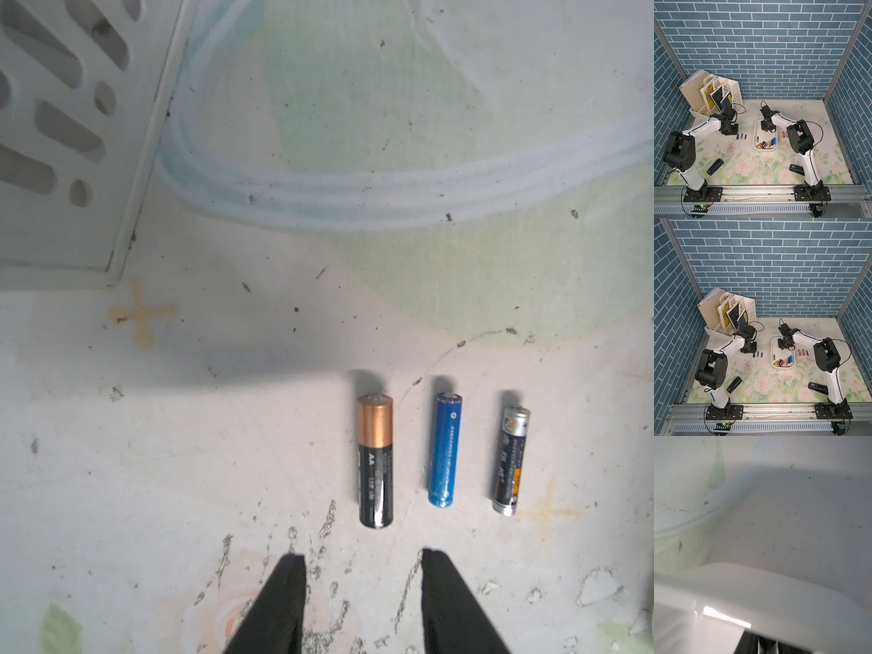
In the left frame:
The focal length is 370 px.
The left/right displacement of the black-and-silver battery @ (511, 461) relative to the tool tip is 6cm to the right.
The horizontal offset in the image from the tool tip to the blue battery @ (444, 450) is 3cm to the right.
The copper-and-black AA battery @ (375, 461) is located 5cm from the end effector's fingertips.
